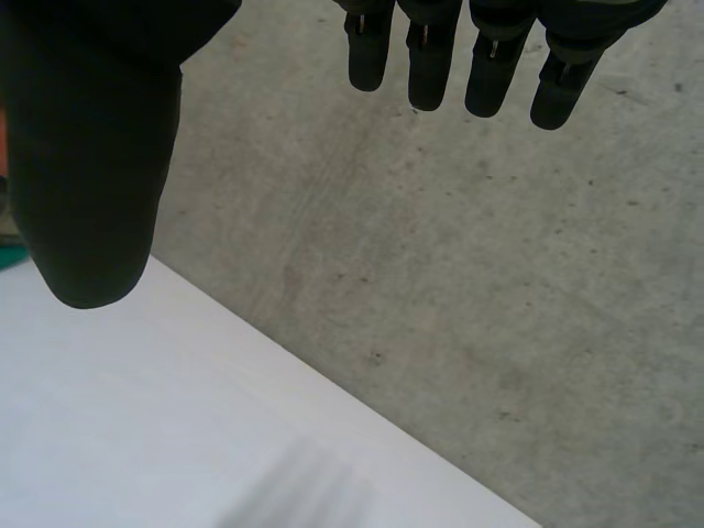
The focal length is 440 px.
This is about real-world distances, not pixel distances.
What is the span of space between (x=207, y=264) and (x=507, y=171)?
0.513 m

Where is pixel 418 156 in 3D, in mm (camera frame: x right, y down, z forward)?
(105, -155, 647)

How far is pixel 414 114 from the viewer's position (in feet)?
2.120

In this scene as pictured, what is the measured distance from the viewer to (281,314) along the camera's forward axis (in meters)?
0.722

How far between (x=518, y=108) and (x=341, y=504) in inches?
21.58

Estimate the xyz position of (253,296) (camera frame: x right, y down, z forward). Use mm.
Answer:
(-160, 61, 735)

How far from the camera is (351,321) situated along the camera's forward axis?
68.6cm

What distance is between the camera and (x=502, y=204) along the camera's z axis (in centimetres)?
61.4

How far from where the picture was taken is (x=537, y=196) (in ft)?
1.969

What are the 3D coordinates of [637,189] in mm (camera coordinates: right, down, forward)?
(380, -93, 564)

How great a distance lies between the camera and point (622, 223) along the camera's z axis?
1.872 ft

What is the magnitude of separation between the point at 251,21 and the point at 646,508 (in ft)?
3.061

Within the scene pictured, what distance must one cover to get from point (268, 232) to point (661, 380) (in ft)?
1.973

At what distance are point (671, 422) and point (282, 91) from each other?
0.736m

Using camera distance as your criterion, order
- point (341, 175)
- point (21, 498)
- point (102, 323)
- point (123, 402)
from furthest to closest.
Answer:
point (341, 175) → point (102, 323) → point (123, 402) → point (21, 498)

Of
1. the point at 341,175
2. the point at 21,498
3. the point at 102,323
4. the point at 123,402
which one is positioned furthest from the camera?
the point at 341,175

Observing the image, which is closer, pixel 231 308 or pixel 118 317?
pixel 118 317

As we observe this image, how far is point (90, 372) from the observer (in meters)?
0.426

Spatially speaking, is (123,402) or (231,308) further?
(231,308)

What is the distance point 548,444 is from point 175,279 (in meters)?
0.638

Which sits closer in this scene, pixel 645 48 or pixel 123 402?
pixel 123 402

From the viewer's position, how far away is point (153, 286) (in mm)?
675

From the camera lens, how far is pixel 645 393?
56.9 centimetres
